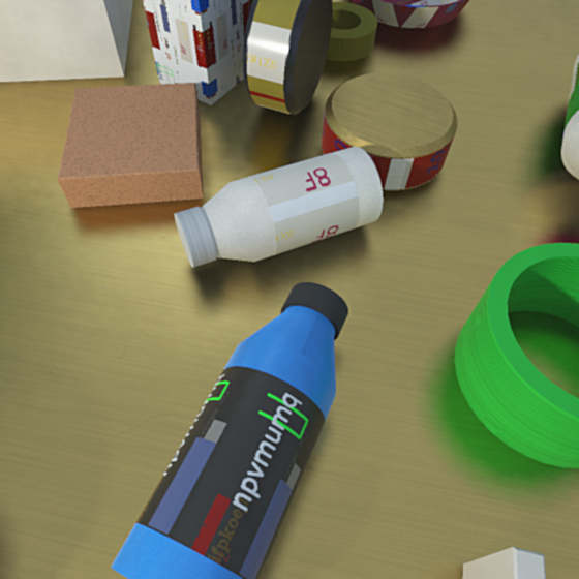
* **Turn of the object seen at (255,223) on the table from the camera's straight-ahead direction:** 63°
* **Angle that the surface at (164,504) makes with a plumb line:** 55°
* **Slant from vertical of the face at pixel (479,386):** 0°
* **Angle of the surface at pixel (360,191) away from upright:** 41°
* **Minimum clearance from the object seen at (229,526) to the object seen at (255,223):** 1.2 inches
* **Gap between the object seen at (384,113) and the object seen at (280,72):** 0.8 inches
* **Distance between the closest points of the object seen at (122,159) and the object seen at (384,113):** 3.2 inches
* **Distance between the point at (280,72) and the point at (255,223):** 4.6 inches
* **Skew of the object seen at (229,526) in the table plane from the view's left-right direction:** 66°
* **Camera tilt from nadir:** 35°
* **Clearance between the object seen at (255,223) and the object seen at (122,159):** 1.0 inches
